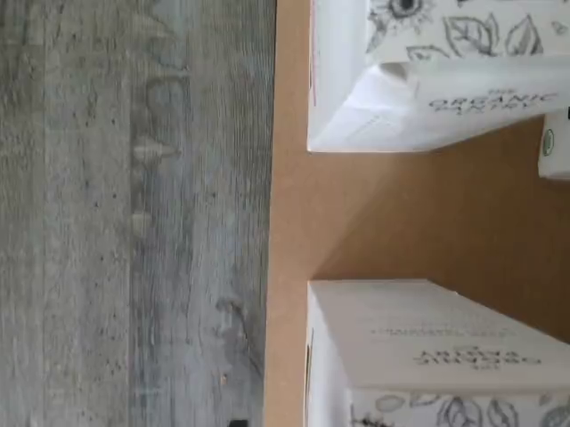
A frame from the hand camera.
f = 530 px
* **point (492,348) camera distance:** 14.2 centimeters
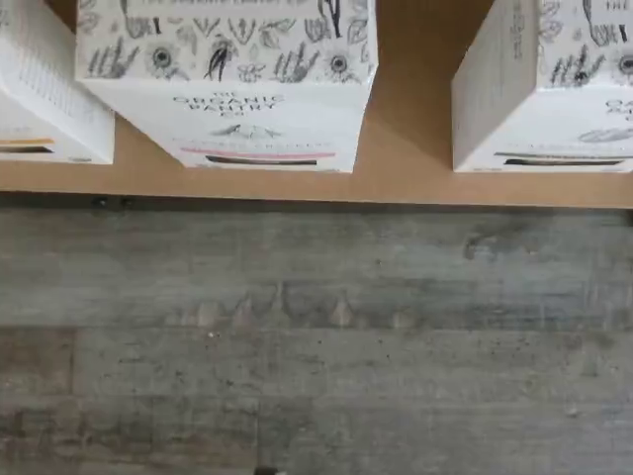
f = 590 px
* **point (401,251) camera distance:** 48.7 centimeters
